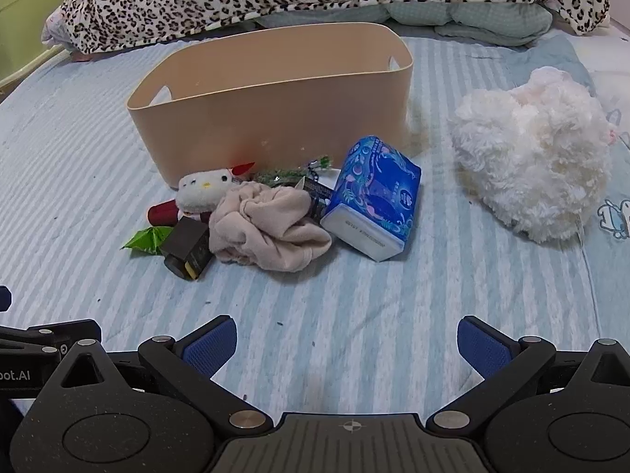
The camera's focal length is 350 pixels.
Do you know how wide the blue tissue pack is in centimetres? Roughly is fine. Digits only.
7
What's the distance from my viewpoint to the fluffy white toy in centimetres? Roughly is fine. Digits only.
26
